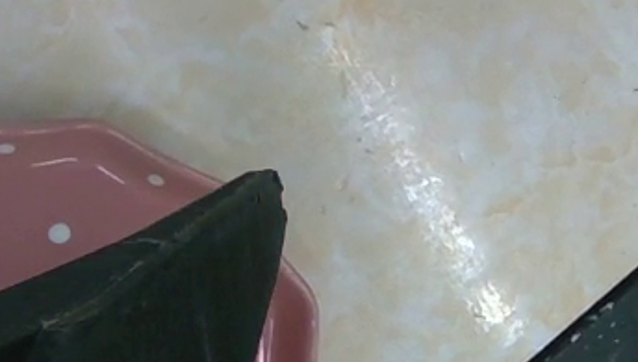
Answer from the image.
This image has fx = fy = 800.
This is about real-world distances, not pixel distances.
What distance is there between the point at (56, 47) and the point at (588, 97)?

Approx. 229 millimeters

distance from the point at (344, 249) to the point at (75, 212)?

Approx. 100 millimeters

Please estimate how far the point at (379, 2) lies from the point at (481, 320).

Approx. 145 millimeters

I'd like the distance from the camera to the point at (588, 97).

Approx. 371 millimeters

